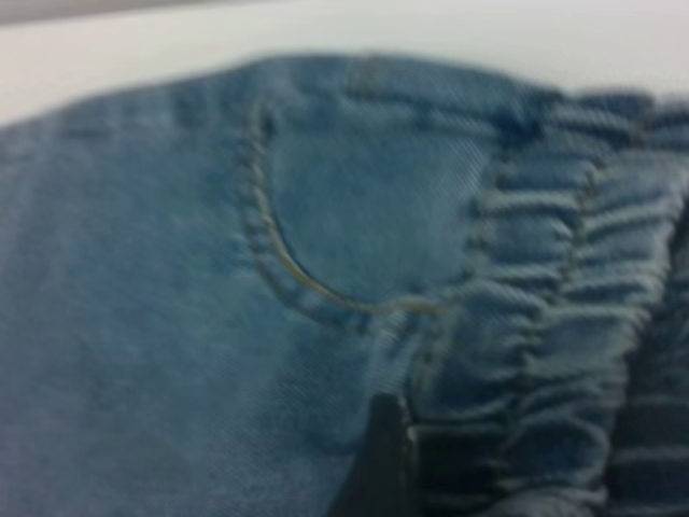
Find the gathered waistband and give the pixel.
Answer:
(560, 324)

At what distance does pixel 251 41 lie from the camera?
0.857 feet

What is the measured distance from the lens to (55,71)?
31.8 cm

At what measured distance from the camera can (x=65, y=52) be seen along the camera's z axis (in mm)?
321

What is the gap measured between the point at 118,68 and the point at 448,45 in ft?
0.519

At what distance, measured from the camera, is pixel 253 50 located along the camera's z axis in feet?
0.849

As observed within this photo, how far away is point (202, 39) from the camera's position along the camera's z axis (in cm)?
27.6

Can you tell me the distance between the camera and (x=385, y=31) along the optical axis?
8.98 inches

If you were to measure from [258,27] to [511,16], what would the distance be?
0.103 metres

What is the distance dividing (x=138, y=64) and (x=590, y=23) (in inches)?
7.44

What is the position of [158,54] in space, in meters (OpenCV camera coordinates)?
(-0.078, -0.091, 0.286)

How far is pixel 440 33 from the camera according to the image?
8.48 inches

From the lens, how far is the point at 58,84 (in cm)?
31.2

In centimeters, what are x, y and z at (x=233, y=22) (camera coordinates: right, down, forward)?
(-4.3, -10.0, 27.1)
